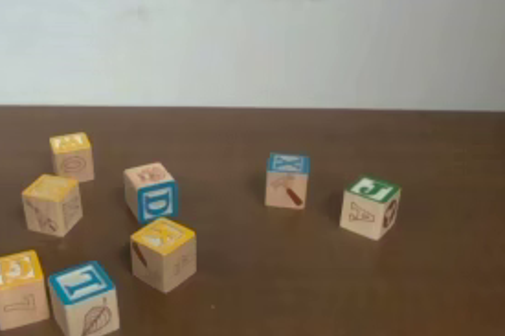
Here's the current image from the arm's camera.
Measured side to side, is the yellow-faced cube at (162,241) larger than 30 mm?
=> yes
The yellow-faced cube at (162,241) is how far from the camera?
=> 369 mm
